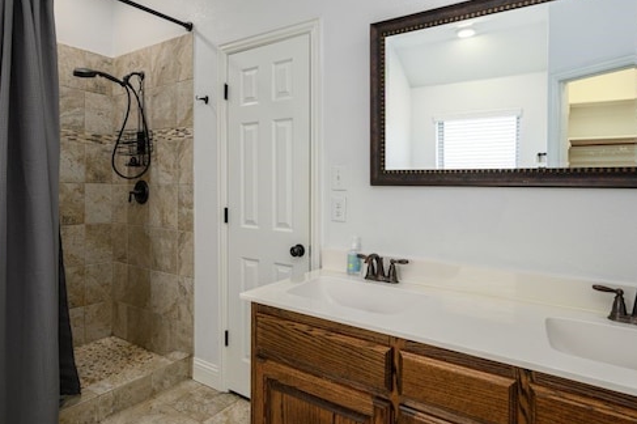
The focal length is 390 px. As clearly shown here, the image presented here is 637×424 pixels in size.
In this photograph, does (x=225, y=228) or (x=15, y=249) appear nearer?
(x=15, y=249)

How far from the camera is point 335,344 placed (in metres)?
1.37

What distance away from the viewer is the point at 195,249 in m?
2.58

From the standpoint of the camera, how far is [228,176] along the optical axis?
2405mm

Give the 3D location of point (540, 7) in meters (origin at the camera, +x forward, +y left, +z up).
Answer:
(1.40, -0.82, 0.76)

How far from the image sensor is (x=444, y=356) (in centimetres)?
116

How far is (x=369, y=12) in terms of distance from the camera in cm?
179

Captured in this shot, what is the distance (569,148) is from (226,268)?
189 centimetres

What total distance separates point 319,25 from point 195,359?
2.17m

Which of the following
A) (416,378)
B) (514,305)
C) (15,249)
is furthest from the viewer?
(15,249)

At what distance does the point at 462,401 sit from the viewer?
1.13 m

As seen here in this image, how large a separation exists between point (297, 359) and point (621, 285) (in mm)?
1144

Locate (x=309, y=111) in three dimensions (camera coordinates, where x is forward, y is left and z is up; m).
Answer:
(2.03, 0.05, 0.53)

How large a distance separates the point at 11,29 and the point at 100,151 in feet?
4.42

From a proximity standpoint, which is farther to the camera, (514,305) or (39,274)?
(39,274)

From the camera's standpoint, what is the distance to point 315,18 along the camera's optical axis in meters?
1.95

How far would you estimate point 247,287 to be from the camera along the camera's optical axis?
237 cm

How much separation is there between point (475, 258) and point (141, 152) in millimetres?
2328

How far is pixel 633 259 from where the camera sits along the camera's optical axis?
4.38 feet

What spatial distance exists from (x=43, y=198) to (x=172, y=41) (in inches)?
53.0

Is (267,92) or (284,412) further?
(267,92)

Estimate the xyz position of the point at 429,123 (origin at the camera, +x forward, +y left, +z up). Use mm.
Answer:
(1680, -483, 386)

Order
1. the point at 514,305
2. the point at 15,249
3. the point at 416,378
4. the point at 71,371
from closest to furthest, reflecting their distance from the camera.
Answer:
the point at 416,378 → the point at 514,305 → the point at 15,249 → the point at 71,371
